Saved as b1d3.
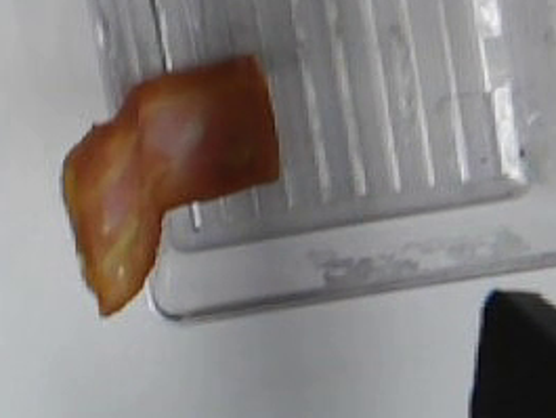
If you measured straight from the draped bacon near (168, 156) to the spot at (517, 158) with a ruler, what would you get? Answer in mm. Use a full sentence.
Going straight from the draped bacon near (168, 156) to the spot at (517, 158) covers 112 mm.
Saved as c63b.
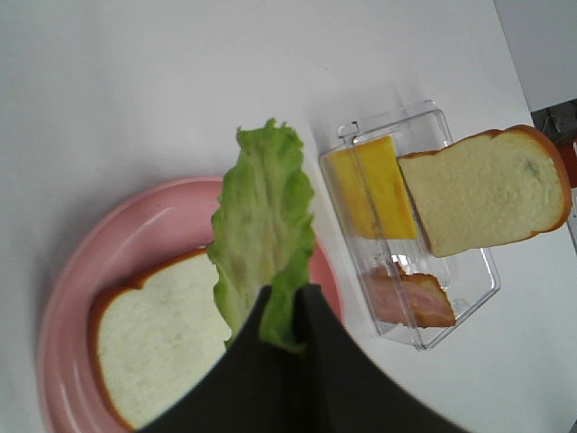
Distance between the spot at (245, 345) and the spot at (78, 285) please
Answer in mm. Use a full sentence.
The spot at (245, 345) and the spot at (78, 285) are 216 mm apart.
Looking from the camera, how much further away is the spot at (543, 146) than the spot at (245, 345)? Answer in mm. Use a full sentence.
Taking the spot at (245, 345) as the reference, the spot at (543, 146) is farther away by 287 mm.
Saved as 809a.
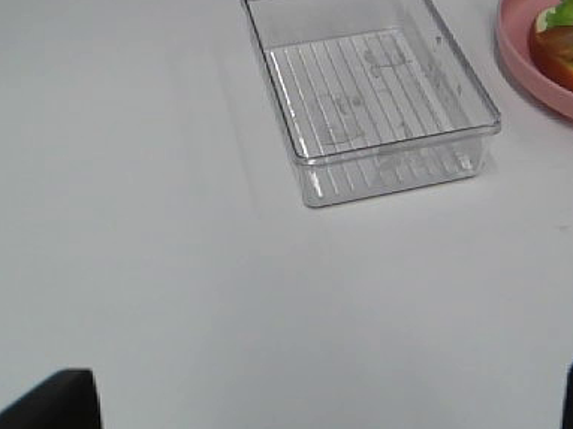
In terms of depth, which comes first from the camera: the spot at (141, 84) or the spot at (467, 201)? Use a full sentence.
When the spot at (141, 84) and the spot at (467, 201) are compared by distance to the camera, the closer is the spot at (467, 201).
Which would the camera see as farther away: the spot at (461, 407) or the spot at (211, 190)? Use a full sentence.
Comparing the spot at (461, 407) with the spot at (211, 190), the object at greater depth is the spot at (211, 190).
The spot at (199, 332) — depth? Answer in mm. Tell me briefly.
The spot at (199, 332) sits 417 mm from the camera.
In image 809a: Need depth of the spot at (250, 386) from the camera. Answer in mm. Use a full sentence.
The distance from the camera to the spot at (250, 386) is 393 mm.
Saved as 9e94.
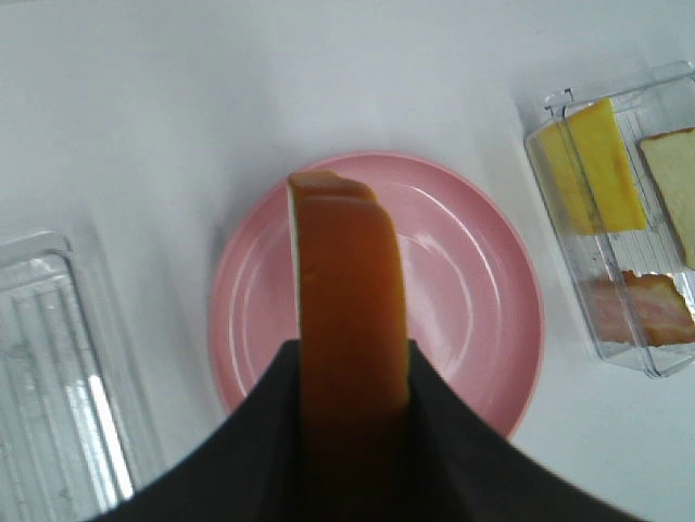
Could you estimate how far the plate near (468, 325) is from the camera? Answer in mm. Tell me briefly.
The depth at the plate near (468, 325) is 355 mm.
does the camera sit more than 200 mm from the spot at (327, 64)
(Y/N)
Y.
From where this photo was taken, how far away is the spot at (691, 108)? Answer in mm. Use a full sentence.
Along the camera's viewing axis, the spot at (691, 108) is 412 mm out.
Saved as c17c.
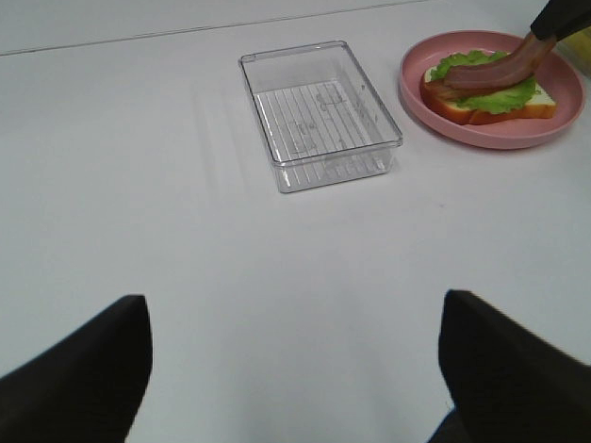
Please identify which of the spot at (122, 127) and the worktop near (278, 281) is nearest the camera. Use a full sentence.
Between the spot at (122, 127) and the worktop near (278, 281), the one closer to the camera is the worktop near (278, 281).
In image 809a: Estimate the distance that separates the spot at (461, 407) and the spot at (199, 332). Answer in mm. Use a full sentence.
The actual distance between the spot at (461, 407) and the spot at (199, 332) is close to 149 mm.
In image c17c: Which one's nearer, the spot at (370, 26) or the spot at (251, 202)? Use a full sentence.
Comparing how far the spot at (370, 26) and the spot at (251, 202) are from the camera, the nearer is the spot at (251, 202).
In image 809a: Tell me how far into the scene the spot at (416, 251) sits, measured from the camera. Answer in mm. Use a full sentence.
Along the camera's viewing axis, the spot at (416, 251) is 448 mm out.
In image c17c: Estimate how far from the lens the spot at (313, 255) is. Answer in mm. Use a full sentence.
Seen from the camera, the spot at (313, 255) lies at a depth of 427 mm.
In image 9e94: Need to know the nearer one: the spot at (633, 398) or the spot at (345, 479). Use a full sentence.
Looking at the spot at (633, 398) and the spot at (345, 479), the camera sits closer to the spot at (345, 479).
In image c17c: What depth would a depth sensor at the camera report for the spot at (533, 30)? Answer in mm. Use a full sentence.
The spot at (533, 30) appears at a camera distance of 477 mm.
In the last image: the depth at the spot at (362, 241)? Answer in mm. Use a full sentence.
The spot at (362, 241) has a depth from the camera of 437 mm.
